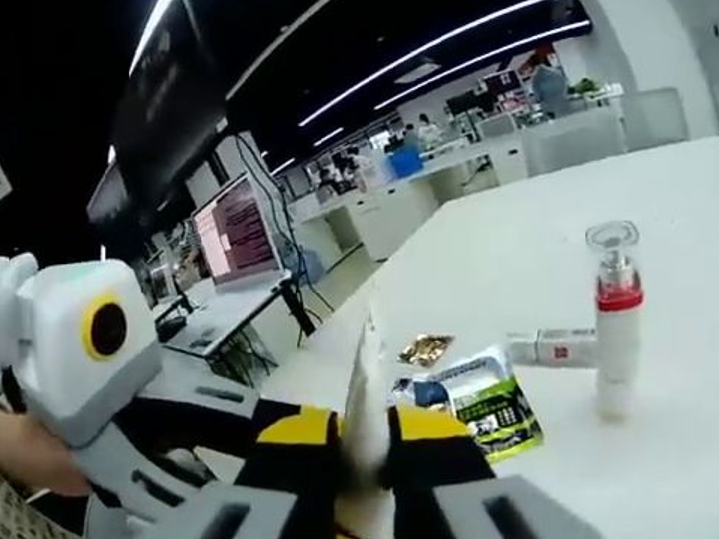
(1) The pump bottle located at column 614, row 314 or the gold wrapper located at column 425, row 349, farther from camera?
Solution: The gold wrapper
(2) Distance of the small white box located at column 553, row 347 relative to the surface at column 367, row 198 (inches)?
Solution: 108.7 inches
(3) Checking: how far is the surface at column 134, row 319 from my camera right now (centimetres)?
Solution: 11.2 centimetres
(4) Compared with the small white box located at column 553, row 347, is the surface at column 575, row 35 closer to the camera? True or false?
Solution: False
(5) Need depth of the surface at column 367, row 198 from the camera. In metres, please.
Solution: 2.934 metres
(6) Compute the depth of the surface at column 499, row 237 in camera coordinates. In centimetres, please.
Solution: 65.4 centimetres
